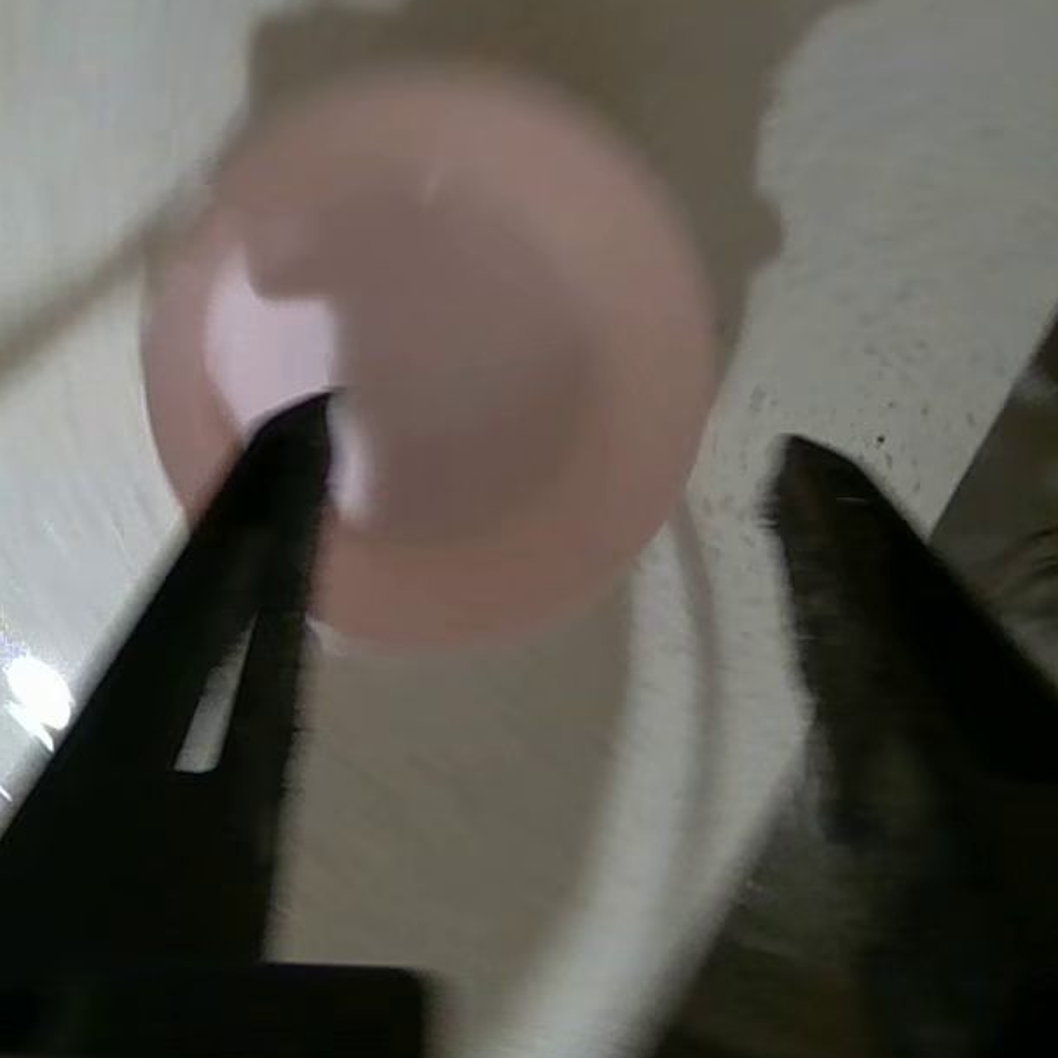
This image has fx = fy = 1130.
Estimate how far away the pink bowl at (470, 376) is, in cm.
27.6
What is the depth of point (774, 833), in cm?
32.7
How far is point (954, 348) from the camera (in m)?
0.322
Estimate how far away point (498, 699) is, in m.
0.304
